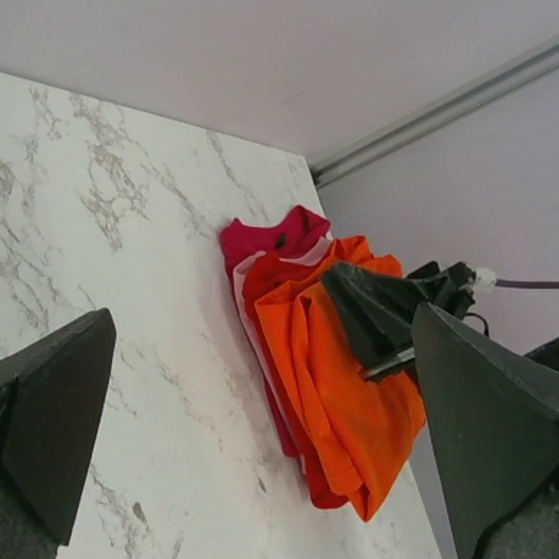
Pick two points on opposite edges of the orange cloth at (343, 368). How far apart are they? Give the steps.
Actual span ≈ 21.7 cm
Endpoints: (321, 261), (374, 510)
Span in pixels = √((374 - 321)² + (510 - 261)²) = 255 px
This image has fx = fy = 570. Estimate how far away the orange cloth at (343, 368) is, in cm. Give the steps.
Distance = focal length · actual span / span in pixels = 570 · 21.7 / 255 = 48.5 cm
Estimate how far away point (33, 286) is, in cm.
36.1
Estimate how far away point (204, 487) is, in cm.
41.1
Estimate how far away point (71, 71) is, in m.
0.43
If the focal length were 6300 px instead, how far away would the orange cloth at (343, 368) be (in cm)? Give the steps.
Distance = focal length · actual span / span in pixels = 6300 · 21.7 / 255 = 536.1 cm
